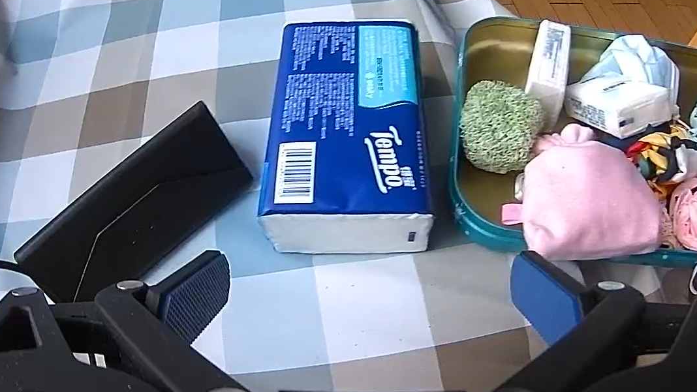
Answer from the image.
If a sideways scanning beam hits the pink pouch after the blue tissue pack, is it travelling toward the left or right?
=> right
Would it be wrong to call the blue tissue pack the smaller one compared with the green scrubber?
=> yes
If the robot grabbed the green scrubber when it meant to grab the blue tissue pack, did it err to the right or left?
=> right
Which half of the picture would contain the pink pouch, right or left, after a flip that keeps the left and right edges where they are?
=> right
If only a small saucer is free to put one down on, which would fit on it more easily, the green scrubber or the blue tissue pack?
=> the green scrubber
